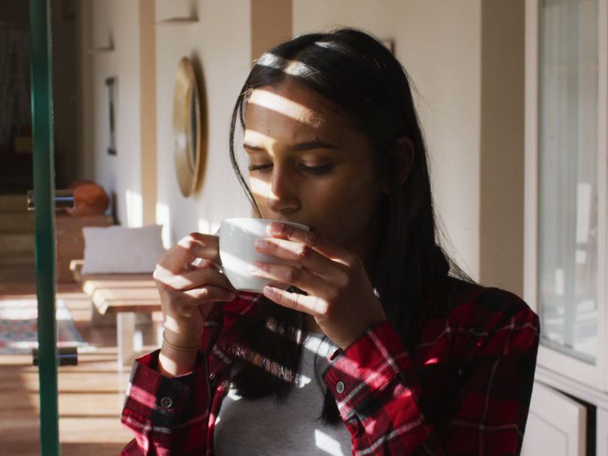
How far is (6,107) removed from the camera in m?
12.7

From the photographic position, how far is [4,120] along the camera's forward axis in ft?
41.2

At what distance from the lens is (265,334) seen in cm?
111

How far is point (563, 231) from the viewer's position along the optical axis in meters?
2.84

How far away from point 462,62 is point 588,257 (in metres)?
0.74

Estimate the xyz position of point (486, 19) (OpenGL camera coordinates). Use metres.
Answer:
(0.54, 0.61, -2.93)

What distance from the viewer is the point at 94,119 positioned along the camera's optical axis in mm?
12290

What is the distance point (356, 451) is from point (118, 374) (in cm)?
505

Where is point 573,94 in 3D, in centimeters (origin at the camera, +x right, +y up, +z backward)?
(74, 37, -275)

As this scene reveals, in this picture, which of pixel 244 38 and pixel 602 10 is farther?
pixel 244 38

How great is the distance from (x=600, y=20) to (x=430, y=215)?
167 cm

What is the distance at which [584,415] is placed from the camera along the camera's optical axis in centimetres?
266

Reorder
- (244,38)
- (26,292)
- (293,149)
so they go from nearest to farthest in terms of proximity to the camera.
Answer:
(293,149) < (26,292) < (244,38)

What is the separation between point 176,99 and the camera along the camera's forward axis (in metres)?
7.19

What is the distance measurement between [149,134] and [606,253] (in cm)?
667

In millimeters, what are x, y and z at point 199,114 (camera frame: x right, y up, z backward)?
(-684, 747, -6512)

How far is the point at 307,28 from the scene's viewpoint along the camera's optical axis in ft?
14.5

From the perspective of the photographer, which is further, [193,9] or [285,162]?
[193,9]

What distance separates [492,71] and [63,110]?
427 inches

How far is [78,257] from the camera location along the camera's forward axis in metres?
8.84

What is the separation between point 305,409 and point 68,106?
41.5ft

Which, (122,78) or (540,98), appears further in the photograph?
(122,78)

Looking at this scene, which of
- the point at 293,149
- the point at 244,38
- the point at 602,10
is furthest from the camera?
the point at 244,38
